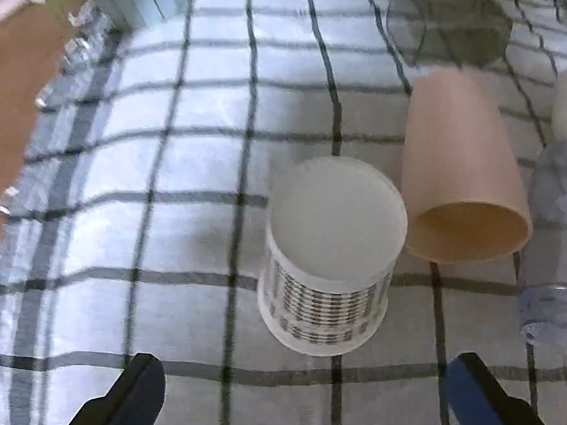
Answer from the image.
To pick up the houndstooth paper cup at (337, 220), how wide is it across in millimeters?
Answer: 45
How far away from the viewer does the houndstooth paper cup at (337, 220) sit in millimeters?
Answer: 143
